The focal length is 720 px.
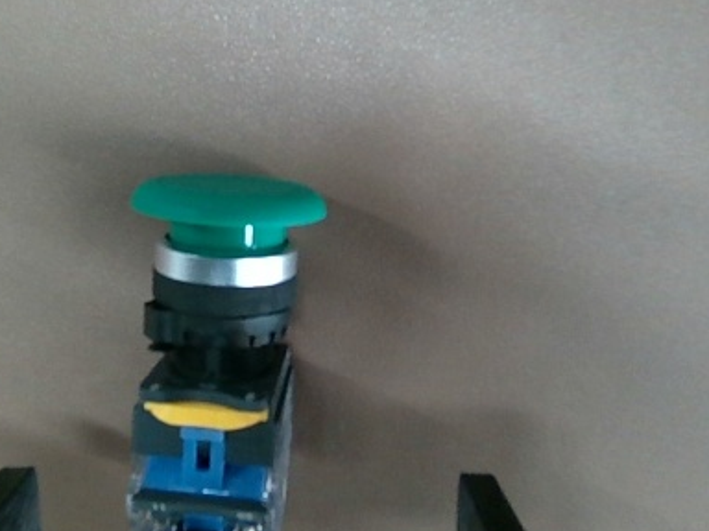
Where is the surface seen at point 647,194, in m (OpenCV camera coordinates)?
(0.064, -0.016, 0.161)

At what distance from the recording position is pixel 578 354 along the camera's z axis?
16.9 centimetres

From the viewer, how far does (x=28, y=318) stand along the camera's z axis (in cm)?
16.6

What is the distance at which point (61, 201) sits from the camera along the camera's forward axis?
16.1 cm

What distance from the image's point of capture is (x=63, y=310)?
6.54 inches

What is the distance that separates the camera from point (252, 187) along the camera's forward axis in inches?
5.42

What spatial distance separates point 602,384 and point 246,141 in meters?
0.099

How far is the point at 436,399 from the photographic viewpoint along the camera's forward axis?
0.171m

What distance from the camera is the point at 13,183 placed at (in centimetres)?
15.9

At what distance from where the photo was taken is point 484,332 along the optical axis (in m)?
0.168

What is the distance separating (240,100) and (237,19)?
18mm

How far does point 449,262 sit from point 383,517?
0.214 ft

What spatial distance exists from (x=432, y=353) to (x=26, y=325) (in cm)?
9.7

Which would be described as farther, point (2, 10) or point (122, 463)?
point (122, 463)

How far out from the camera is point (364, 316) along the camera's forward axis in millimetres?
167

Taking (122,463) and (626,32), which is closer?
(626,32)

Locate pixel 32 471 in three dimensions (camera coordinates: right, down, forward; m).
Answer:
(-0.067, 0.043, 0.145)

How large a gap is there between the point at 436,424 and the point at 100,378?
0.266 ft

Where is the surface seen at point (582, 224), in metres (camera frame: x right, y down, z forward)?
(0.050, -0.009, 0.163)

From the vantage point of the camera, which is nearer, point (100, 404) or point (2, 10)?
point (2, 10)

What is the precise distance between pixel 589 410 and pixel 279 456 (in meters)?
0.074
